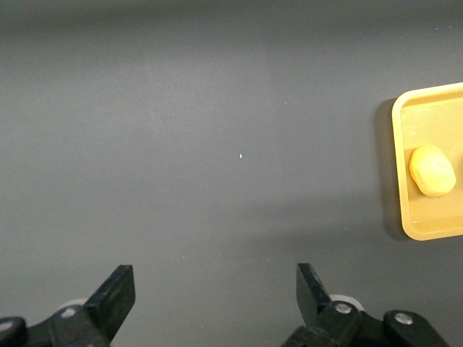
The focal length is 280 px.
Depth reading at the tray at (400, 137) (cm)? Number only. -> 48.2
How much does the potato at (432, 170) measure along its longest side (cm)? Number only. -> 8.5
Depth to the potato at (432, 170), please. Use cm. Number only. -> 44.1
